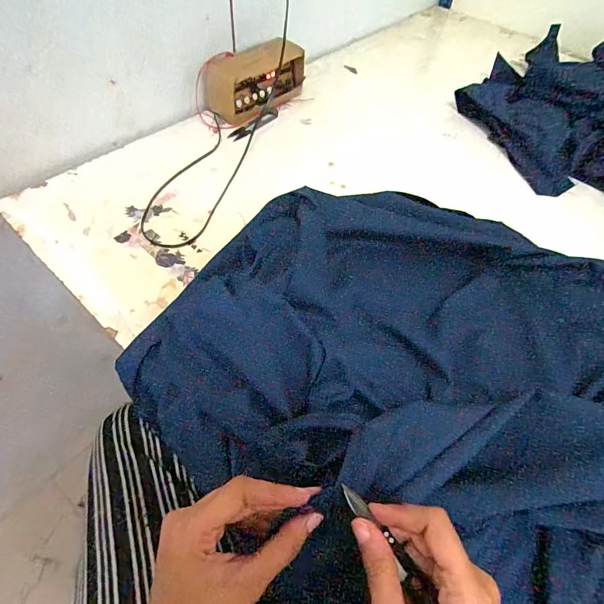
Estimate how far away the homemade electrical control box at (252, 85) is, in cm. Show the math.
Edge pixels: (202, 98), (304, 69)
True size ≈ 19.2 cm
Size in the image = √((304 − 202)² + (98 − 69)²) = 106 px
Focal length ≈ 370 px
Distance from the camera = focal length × true size / size in the image = 370 × 19.2 / 106 = 67.0 cm
